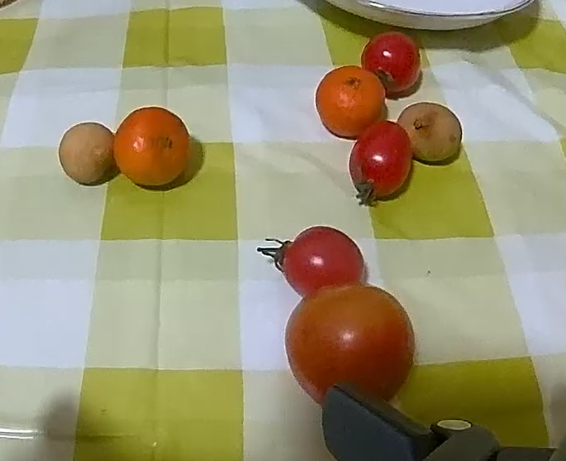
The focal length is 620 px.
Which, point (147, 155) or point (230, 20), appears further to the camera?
point (230, 20)

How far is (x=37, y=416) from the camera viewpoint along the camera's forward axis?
0.195 meters

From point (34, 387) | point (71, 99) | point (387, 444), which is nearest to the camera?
point (387, 444)

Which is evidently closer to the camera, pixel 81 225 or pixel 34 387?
pixel 34 387

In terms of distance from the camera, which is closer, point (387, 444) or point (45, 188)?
point (387, 444)

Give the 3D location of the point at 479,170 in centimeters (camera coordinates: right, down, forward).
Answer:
(9.6, -2.8, 28.8)

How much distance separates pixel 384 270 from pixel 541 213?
88mm

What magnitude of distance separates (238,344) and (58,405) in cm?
6.8

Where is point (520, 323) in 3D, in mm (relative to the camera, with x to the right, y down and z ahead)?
(99, 36, 239)

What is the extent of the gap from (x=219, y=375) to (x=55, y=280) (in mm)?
76

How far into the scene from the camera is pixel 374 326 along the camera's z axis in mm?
189

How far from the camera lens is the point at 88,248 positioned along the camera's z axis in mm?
242

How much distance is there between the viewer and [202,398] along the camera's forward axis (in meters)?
0.208

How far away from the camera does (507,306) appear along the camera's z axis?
243 mm

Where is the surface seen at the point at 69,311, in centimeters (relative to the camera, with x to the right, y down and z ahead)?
(-8.0, 3.1, 22.3)

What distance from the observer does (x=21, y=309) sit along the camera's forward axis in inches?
8.69

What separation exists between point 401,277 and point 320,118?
9.4 cm

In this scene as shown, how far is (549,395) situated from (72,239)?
0.203m

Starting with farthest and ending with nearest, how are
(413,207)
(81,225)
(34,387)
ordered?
(413,207) > (81,225) > (34,387)

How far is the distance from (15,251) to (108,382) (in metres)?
0.074

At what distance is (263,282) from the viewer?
0.240m

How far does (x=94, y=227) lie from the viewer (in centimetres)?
24.9

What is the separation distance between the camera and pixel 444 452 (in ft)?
0.305
